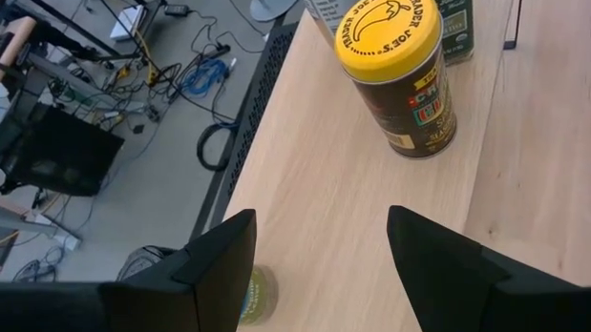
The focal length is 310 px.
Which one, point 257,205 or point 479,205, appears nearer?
point 257,205

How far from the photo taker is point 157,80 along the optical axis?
2294 mm

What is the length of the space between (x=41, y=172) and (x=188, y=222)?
107.5cm

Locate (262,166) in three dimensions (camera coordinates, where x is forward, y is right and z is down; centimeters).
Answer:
(29.0, -3.1, 0.0)

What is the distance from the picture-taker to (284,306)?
0.230m

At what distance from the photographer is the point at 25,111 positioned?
6.085ft

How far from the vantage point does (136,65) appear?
8.424ft

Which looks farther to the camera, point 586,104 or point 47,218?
point 47,218

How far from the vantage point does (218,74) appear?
1.949 metres

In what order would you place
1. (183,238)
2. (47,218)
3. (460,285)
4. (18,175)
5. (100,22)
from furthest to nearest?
(100,22) > (47,218) > (18,175) > (183,238) > (460,285)

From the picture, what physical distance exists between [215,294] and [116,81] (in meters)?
3.096

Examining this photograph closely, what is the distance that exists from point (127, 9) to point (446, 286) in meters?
3.192

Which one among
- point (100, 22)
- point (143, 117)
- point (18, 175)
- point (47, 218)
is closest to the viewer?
point (18, 175)

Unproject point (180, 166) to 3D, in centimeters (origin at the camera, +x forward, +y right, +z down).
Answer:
(182.1, -67.3, 0.3)

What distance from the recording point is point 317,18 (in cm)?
24.5

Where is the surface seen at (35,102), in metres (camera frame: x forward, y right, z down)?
(1.880, -1.582, -0.387)

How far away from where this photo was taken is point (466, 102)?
21.8cm

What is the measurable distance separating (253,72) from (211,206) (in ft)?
2.619

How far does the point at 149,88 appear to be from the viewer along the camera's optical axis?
232.5 cm

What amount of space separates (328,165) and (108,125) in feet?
8.438

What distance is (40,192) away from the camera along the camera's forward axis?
265.2cm

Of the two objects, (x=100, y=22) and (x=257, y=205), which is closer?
(x=257, y=205)

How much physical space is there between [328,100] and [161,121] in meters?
2.045
